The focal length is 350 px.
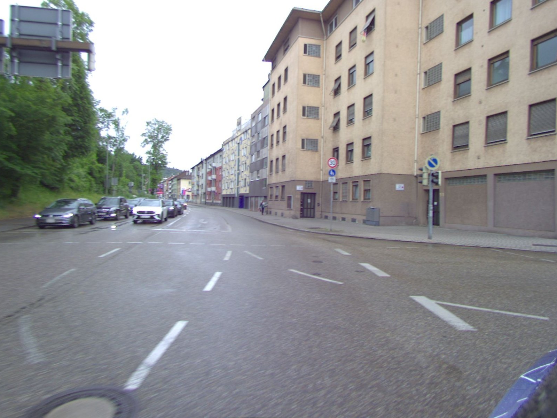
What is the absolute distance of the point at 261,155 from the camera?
155 feet

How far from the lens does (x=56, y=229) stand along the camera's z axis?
1504cm

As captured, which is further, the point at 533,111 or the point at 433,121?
the point at 433,121

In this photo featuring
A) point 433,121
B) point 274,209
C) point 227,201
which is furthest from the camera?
point 227,201

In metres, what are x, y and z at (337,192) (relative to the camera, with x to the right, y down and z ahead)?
(5.02, -1.39, 29.86)

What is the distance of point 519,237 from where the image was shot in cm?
1540

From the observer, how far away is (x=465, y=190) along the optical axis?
20208 millimetres

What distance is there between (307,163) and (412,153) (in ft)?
33.4

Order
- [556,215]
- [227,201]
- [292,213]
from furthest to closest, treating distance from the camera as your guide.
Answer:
[227,201]
[292,213]
[556,215]

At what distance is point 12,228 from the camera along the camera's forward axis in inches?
607

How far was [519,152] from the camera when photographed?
1701 cm

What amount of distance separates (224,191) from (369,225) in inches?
2241

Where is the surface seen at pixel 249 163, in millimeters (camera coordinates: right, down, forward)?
(-5078, -7566, 59520)

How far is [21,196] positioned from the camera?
24234 millimetres

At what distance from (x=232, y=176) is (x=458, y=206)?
2120 inches

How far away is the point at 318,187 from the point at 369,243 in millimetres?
19107

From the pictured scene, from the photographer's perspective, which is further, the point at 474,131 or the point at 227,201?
the point at 227,201

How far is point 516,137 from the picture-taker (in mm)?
17157

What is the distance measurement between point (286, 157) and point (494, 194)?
62.7ft

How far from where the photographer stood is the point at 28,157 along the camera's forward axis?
2308 cm

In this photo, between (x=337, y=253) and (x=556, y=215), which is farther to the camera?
(x=556, y=215)

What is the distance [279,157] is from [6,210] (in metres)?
24.0

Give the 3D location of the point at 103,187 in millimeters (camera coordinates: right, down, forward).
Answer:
(-25198, -2989, 47977)
